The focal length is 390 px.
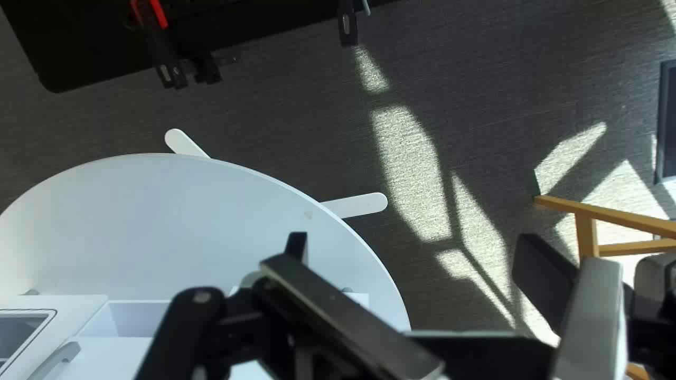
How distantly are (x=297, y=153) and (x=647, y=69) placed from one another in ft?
3.940

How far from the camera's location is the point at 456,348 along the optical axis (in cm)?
9.0

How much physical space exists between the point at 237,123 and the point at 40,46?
0.931m

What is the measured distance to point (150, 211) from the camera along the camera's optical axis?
0.741 meters

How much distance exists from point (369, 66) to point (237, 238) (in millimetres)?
810

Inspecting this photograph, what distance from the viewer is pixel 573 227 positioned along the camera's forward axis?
1.492 metres

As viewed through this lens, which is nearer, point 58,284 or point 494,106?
point 58,284

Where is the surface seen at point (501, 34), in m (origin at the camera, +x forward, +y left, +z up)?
(1.243, -0.517, 0.507)

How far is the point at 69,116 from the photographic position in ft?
4.686

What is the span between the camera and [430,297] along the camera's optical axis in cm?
164.8

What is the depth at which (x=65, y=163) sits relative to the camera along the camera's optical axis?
150.2 cm

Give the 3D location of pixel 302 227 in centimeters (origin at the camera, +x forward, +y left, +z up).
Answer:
(73.5, 7.1, -6.6)

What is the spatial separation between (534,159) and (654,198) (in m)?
0.484

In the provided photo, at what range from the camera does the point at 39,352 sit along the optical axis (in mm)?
616

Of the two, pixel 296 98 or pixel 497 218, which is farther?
pixel 497 218

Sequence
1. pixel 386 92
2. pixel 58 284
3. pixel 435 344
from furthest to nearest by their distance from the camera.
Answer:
pixel 386 92
pixel 58 284
pixel 435 344

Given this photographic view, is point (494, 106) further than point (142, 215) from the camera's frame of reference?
Yes

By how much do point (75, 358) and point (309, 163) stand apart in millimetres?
967

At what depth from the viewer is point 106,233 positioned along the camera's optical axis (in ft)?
2.487

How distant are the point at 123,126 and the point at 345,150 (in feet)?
2.710

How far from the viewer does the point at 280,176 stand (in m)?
1.470

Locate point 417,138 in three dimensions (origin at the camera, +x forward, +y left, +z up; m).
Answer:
(1.384, -0.277, 0.195)

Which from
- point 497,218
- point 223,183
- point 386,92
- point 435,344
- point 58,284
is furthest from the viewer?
point 497,218
